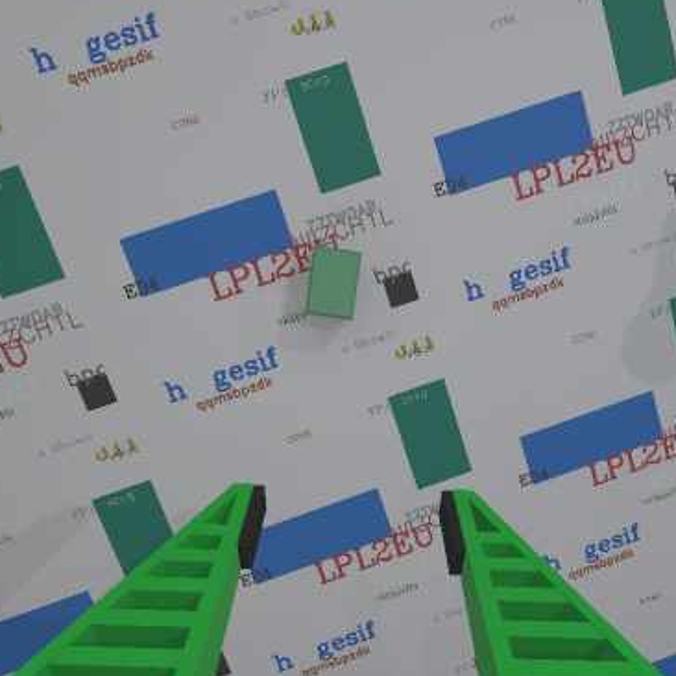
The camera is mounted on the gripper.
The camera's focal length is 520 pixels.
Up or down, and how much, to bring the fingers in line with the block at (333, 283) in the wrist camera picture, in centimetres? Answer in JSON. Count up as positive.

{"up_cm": 0.8}

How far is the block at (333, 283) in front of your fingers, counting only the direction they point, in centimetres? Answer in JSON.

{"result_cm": 13.0}

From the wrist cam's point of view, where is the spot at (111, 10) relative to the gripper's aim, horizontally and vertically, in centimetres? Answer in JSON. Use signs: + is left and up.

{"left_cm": 10.5, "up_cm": 11.0}

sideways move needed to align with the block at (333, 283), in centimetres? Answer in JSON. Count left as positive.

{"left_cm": 1.1}

